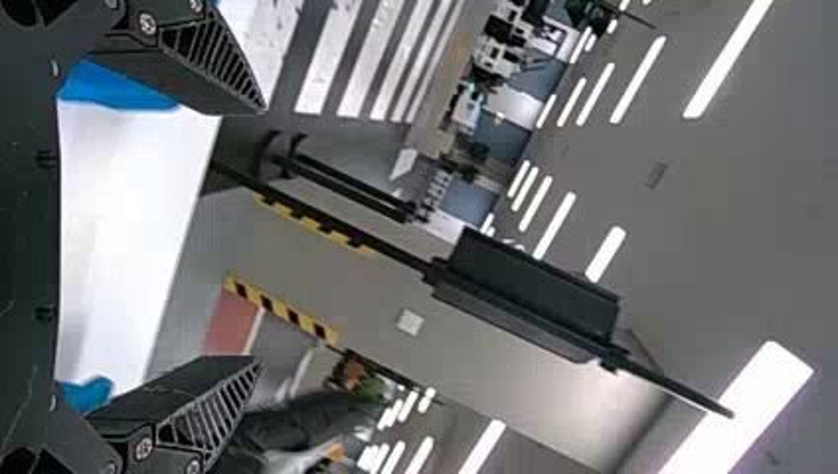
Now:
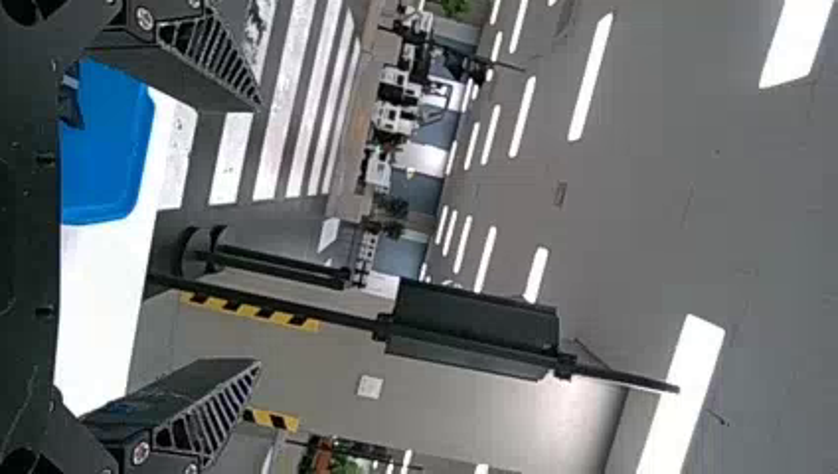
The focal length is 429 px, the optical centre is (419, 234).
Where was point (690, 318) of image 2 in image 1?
[771, 345]
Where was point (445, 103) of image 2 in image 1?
[554, 50]
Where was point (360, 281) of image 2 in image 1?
[424, 216]
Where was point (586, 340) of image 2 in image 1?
[640, 334]
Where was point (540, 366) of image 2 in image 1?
[587, 351]
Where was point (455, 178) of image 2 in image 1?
[544, 133]
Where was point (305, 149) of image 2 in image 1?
[398, 73]
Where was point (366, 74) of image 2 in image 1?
[478, 3]
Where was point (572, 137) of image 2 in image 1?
[689, 114]
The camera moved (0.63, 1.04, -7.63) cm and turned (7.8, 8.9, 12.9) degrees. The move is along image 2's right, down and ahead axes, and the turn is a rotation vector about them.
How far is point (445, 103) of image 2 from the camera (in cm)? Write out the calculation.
Match in image 1: (554, 50)
Lens distortion: small
Corrected for the turn = (554, 50) rotated by (-7.8, -8.9, -12.9) degrees = (445, 103)
Parallax in x = 445 − 445 = 0 px, too small to triangulate
Depth ≈ 1044.8 cm
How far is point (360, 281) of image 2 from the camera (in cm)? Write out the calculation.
Match in image 1: (424, 216)
Lens distortion: small
Corrected for the turn = (424, 216) rotated by (-7.8, -8.9, -12.9) degrees = (360, 281)
Parallax in x = 360 − 360 = 0 px, too small to triangulate
Depth ≈ 1117.2 cm
